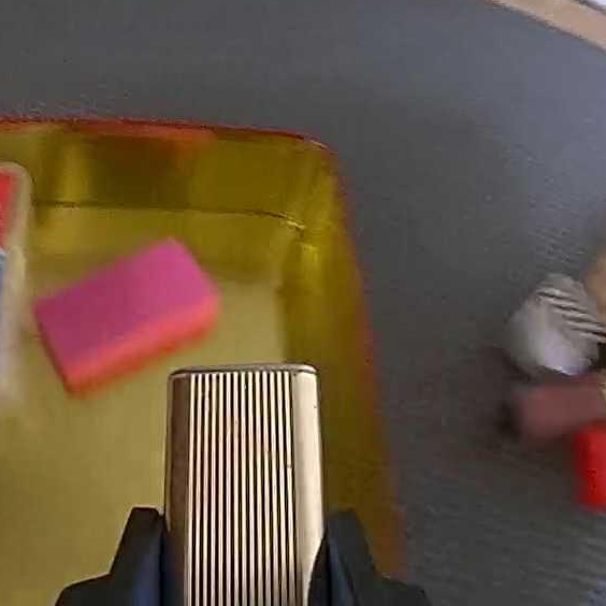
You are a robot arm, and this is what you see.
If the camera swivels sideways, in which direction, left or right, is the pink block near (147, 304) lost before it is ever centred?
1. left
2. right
2
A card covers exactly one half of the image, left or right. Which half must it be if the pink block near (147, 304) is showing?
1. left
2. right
2
